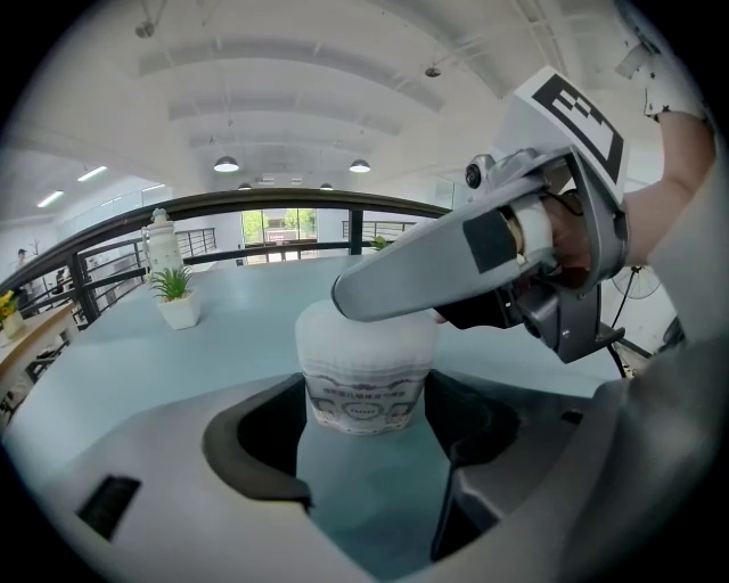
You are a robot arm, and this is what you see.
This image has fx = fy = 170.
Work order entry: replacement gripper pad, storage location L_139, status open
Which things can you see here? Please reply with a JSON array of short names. ["potted plant", "white translucent package with printed label", "light blue table", "gripper jaws", "grey handheld device with a black and white marker", "person's arm", "pale bottle or jug", "dark railing", "hanging lamps", "window", "yellow flowers"]
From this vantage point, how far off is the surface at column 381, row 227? 568.3 cm from the camera.
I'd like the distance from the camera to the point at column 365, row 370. About 7.0 cm from the camera.
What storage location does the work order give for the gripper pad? L_139
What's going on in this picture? A white translucent package with a printed label sits between the dark jaws of a gripper on a light blue table, while a person's arm with a grey device reaches in from the right in a bright, white room with an arched ceiling.
